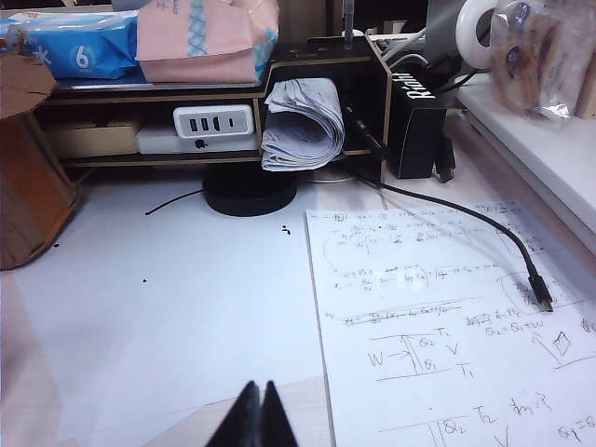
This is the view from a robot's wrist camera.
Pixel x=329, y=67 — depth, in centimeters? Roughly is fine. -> Around 49 centimeters.
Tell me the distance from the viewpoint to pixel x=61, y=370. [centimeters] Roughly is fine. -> Around 27 centimeters.
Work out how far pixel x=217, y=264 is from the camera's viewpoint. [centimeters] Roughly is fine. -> Around 36 centimeters.
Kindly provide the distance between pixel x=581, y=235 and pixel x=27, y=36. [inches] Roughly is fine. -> Around 20 inches.
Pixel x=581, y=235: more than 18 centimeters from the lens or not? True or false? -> True.
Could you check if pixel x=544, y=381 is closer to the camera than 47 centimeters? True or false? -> True.
